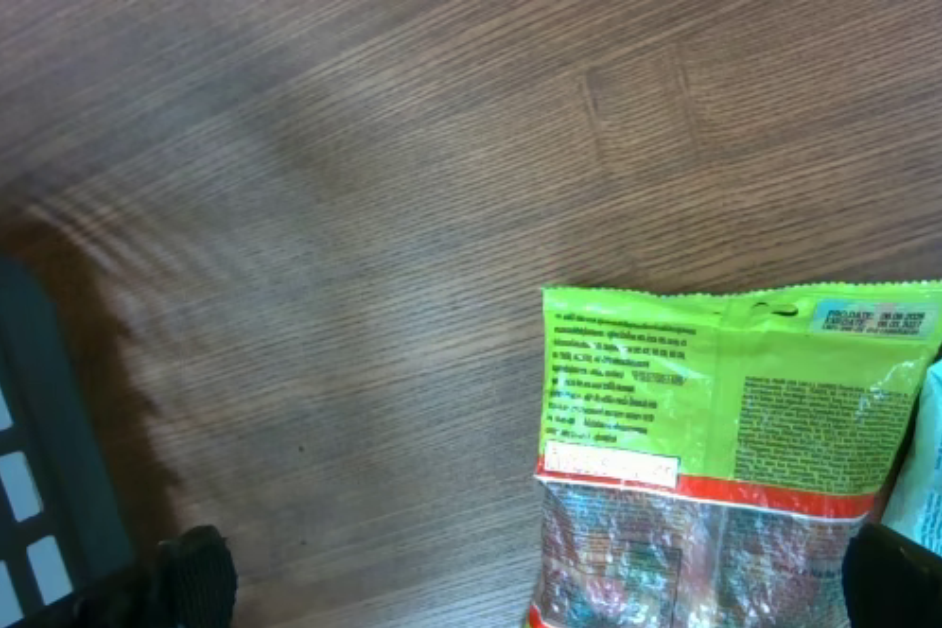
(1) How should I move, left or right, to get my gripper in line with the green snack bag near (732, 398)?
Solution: Right.
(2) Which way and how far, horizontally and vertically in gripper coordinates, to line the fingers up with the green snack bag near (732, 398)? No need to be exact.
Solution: Right: 7cm, then down: 4cm.
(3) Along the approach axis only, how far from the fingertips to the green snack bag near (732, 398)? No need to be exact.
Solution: 12cm.
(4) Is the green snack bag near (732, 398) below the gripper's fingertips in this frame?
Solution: No.
